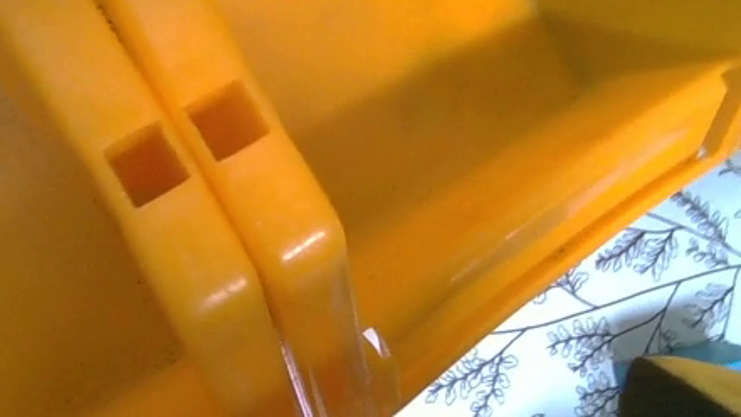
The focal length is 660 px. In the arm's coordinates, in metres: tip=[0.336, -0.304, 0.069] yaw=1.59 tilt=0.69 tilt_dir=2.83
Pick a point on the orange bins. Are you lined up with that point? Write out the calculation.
Orange bins: pixel (167, 86)
Where the gripper would land if lowered vertically: (302, 391)
Gap right in the picture ≈ -0.021 m
Gap up in the picture ≈ 0.036 m
Picture right, in the arm's axes = (cos(yaw), sin(yaw)) = (cos(1.59), sin(1.59)) = (-0.019, 1.000)
Picture up, in the arm's axes = (-sin(yaw), cos(yaw)) = (-1.000, -0.019)
Move = gap right × picture right + gap up × picture up = -0.021 × (-0.019, 1.000) + 0.036 × (-1.000, -0.019) = (-0.036, -0.022) m
Target = tip + move = (0.336, -0.304) + (-0.036, -0.022) = (0.300, -0.326) m
Length of the move = √((-0.036)² + (-0.022)²) = 0.042 m
Lined up (within 0.02 m)? 0.042 ≥ 0.02, so no
